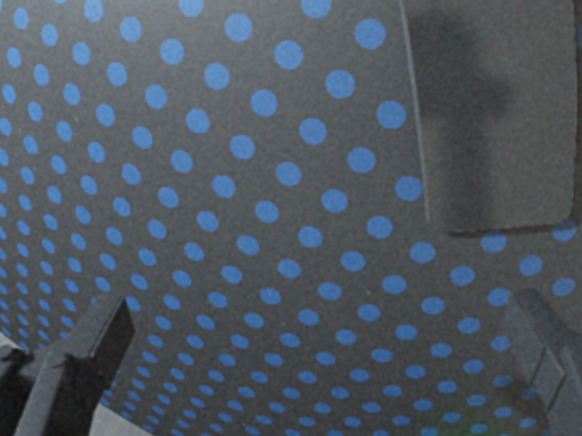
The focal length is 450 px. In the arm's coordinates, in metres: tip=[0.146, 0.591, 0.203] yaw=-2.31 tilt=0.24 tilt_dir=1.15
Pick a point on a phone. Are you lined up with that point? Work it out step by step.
Phone: pixel (489, 54)
Where the gripper would land: (367, 156)
Error right in the picture ≈ 0.047 m
Error up in the picture ≈ 0.051 m
Picture right, in the arm's axes = (cos(yaw), sin(yaw)) = (cos(-2.31), sin(-2.31)) = (-0.674, -0.739)
Picture up, in the arm's axes = (-sin(yaw), cos(yaw)) = (0.739, -0.674)
Move = error right · picture right + error up · picture up = 0.047 · (-0.674, -0.739) + 0.051 · (0.739, -0.674) = (0.006, -0.069) m
New position = tip + move = (0.146, 0.591) + (0.006, -0.069) = (0.152, 0.522) m
Distance to move = √(0.006² + (-0.069)²) = 0.069 m
Lined up (within 0.02 m)? 0.069 ≥ 0.02, so no
